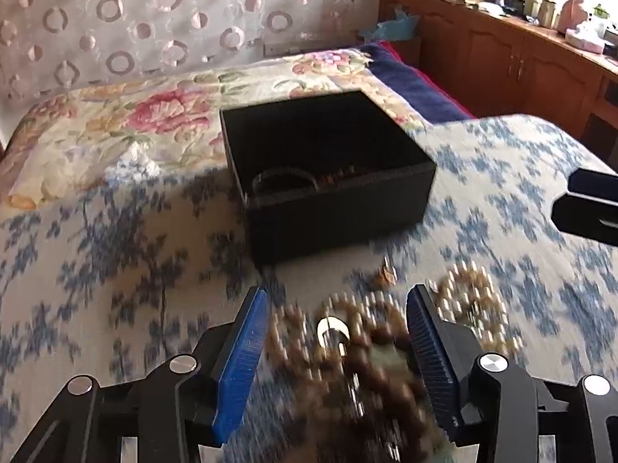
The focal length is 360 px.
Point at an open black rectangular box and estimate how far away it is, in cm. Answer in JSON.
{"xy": [340, 185], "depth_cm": 20.8}
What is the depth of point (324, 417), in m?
0.159
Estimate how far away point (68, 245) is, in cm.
23.0
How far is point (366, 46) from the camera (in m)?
1.433
